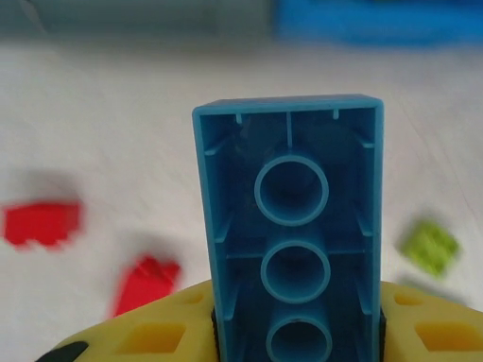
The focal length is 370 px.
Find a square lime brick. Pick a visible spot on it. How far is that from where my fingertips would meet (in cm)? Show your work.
Where the fingertips would meet: at (300, 301), depth ≈ 9.3 cm
Square lime brick: at (431, 247), depth ≈ 25.9 cm
Forward = object depth - fingertip depth = 25.9 - 9.3 = 16.6 cm
Right of the fingertips ≈ 9.3 cm
Down from the fingertips ≈ 2.5 cm
Straight-line distance = sqrt(forward^2 + right^2 + down^2) = sqrt(16.6^2 + 9.3^2 + 2.5^2) = 19.2 cm
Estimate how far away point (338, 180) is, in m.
0.08
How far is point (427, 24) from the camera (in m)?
0.22
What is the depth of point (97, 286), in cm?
23.9
